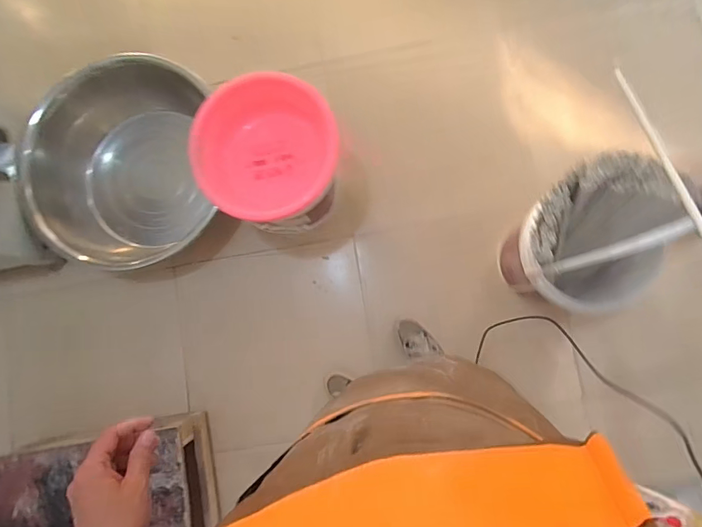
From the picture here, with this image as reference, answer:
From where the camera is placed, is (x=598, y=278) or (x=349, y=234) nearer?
(x=598, y=278)

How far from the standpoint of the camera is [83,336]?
4.944 ft

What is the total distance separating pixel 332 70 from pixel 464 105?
471mm

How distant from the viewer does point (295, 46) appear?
1.465 metres

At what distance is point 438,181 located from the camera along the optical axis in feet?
4.441

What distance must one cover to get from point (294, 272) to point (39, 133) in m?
0.850

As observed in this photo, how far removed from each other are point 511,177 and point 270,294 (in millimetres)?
853

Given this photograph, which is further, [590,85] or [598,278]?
[590,85]

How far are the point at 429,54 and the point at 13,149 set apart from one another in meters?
1.293

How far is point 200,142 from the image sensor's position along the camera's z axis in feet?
3.281

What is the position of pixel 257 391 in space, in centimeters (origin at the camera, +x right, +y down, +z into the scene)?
(-29.3, 40.2, 131.4)

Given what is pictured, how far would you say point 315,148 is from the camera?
1066 mm

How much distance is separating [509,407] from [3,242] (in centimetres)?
143.4

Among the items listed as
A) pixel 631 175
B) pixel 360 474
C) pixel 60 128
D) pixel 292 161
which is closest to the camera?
pixel 360 474

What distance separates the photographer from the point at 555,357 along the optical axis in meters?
1.282

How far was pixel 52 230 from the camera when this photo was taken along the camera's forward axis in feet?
4.080

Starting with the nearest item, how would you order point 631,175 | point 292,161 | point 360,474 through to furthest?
point 360,474
point 631,175
point 292,161

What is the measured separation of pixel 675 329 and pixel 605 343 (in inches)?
6.95

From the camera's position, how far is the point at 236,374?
1342 millimetres

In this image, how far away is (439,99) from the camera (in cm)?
143.4

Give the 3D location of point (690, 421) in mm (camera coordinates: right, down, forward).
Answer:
(836, 388, 1031)

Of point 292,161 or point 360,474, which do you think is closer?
point 360,474

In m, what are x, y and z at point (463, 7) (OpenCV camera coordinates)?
(0.373, -0.849, 1.389)
